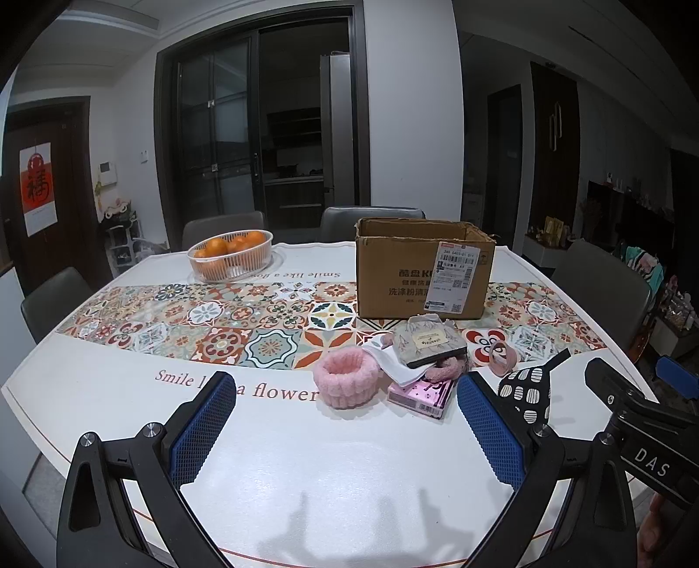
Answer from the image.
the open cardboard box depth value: 43 cm
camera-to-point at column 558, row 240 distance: 197 cm
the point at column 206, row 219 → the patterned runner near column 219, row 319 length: 63 cm
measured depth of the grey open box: not found
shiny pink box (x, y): column 422, row 392
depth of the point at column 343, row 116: 147 cm
